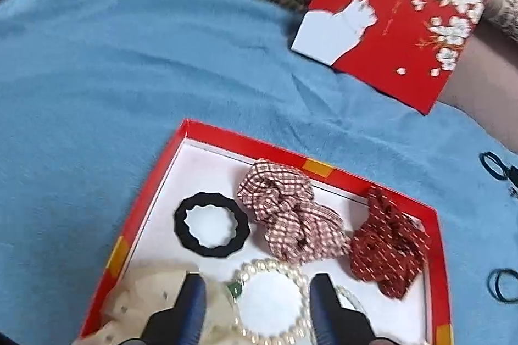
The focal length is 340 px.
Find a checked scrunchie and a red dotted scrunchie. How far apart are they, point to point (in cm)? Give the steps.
Checked scrunchie: pixel (289, 210), depth ≈ 24.8 cm
Red dotted scrunchie: pixel (388, 249), depth ≈ 26.1 cm
Offset across the image ≈ 9.0 cm
Depth offset = 26.1 − 24.8 = 1.3 cm
Straight-line distance = √(offset across the image² + depth offset²) = √(9.0² + 1.3²) = 9.1 cm
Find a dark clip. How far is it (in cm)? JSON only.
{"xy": [506, 174], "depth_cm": 43.3}
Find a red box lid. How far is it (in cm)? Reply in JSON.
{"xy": [394, 4], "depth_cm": 38.9}
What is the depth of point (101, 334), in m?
0.157
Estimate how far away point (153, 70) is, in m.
0.351
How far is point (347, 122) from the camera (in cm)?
38.6
